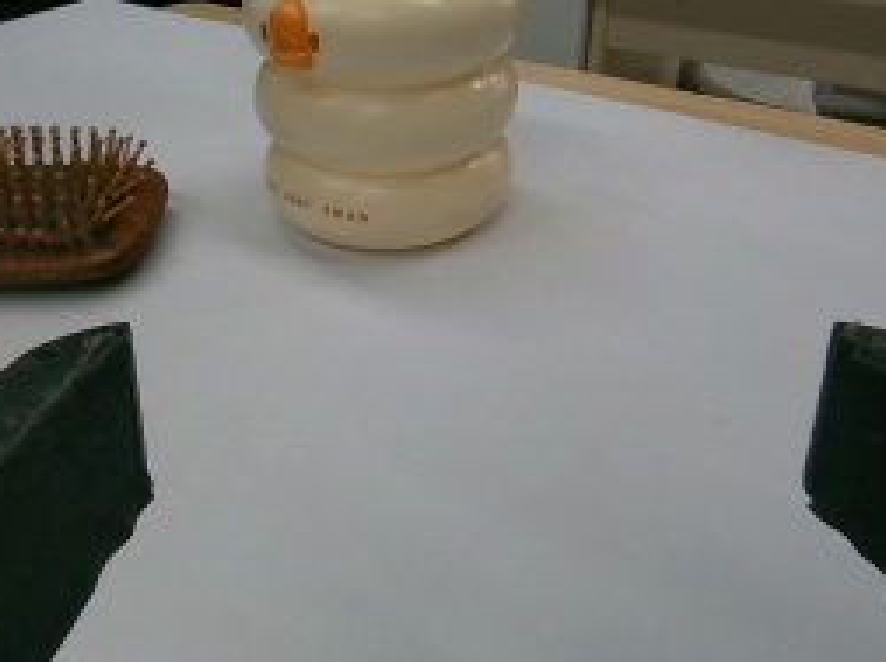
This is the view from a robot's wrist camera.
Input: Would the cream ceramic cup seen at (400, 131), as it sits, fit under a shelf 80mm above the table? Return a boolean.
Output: true
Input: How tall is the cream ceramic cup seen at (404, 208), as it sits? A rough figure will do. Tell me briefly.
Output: Its top is 30mm up.
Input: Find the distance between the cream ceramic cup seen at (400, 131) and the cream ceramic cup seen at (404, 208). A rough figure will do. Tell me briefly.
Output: That's roughly 30mm.
